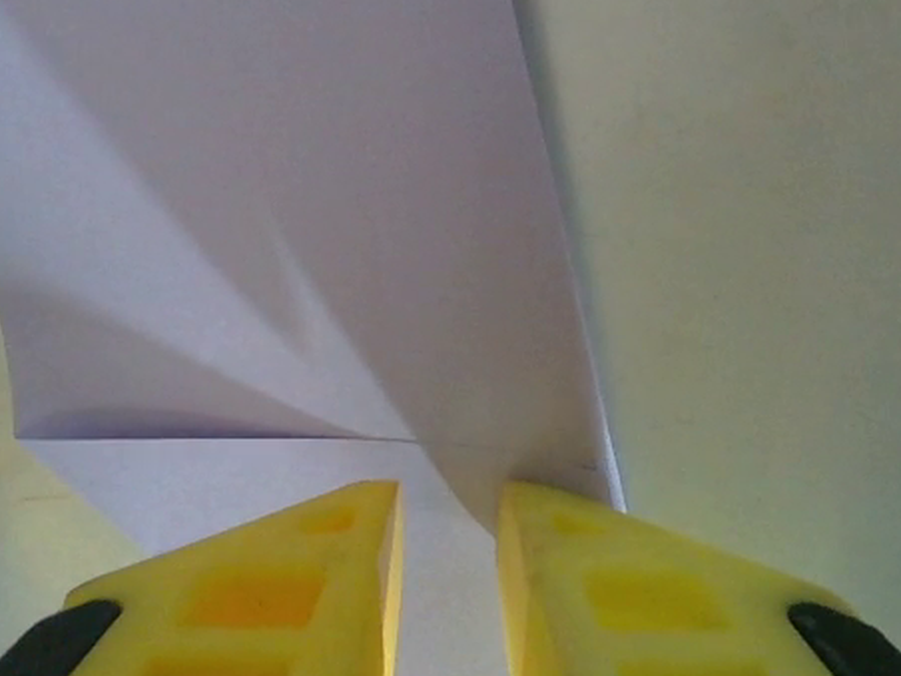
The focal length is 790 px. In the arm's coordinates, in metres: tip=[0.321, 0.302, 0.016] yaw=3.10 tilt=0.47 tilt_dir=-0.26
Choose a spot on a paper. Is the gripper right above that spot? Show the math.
Paper: at (274, 120)
Spot straight below the gripper: (465, 508)
Error right in the picture: about -0.024 m
Error up in the picture: about 0.046 m
Picture right, in the arm's axes = (cos(yaw), sin(yaw)) = (cos(3.10), sin(3.10)) = (-0.999, 0.042)
Picture up, in the arm's axes = (-sin(yaw), cos(yaw)) = (-0.042, -0.999)
Move = error right * picture right + error up * picture up = -0.024 * (-0.999, 0.042) + 0.046 * (-0.042, -0.999) = (0.022, -0.047) m
Goal = tip + move = (0.321, 0.302) + (0.022, -0.047) = (0.343, 0.255) m
Length of the move = sqrt(0.022^2 + (-0.047)^2) = 0.052 m
Lined up (within 0.02 m)? 0.052 >= 0.02, so no
